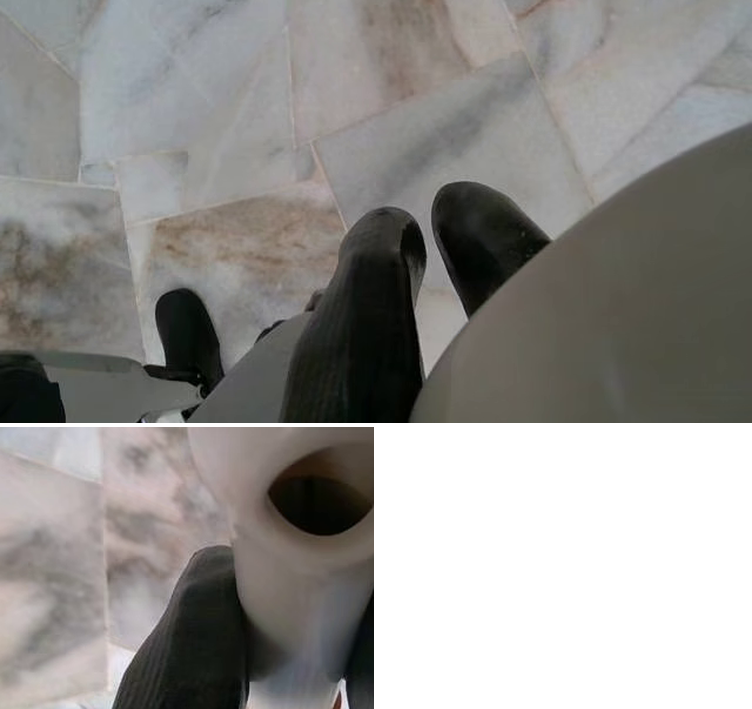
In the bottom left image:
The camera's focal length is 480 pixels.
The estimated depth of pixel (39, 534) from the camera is 76.1 centimetres.
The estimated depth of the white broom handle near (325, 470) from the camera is 6.1 centimetres.
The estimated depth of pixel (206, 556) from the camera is 9.0 centimetres.
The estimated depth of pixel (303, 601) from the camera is 6.6 centimetres.
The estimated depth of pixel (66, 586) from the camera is 76.3 centimetres.
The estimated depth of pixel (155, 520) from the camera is 70.2 centimetres.
